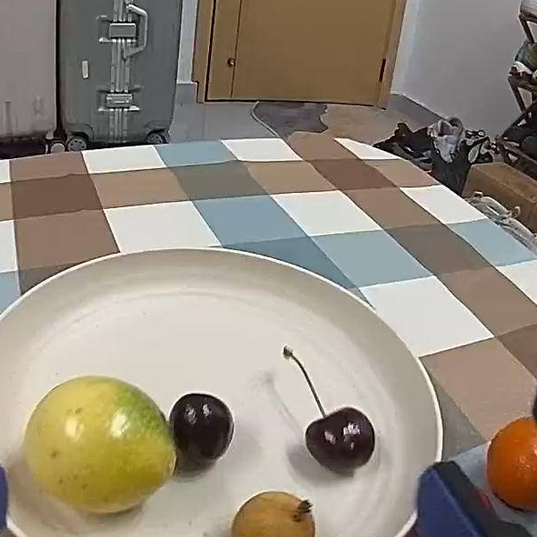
Prompt: If this image were projected onto a see-through screen, is the yellow-green citrus on the right or left for viewers behind the screen?
A) right B) left
Response: A)

Prompt: If the arm reached for the image centre instead of the yellow-green citrus, which way would it be off from the yellow-green citrus, left or right?
A) right B) left
Response: A)

